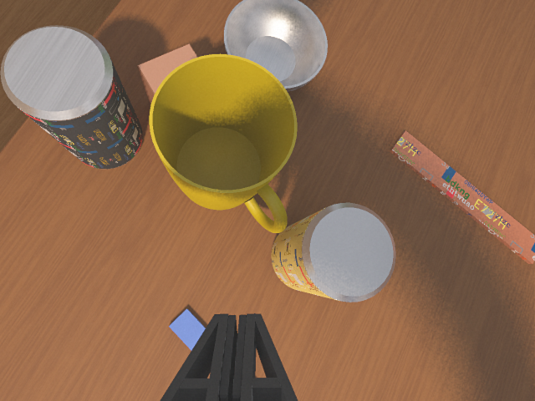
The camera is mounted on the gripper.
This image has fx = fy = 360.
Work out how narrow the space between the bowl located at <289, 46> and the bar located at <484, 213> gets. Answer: 11.5 cm.
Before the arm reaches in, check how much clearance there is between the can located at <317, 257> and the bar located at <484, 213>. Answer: 11.8 cm.
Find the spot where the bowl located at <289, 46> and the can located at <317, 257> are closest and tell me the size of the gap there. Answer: 12.6 cm.
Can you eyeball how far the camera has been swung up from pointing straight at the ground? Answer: 14°.
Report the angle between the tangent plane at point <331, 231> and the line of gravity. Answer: 90°.
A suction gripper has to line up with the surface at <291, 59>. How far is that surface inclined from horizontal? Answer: 2°.
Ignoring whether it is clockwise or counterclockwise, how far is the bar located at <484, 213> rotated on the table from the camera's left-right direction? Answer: 38°.
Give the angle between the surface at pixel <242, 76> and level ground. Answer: 88°.
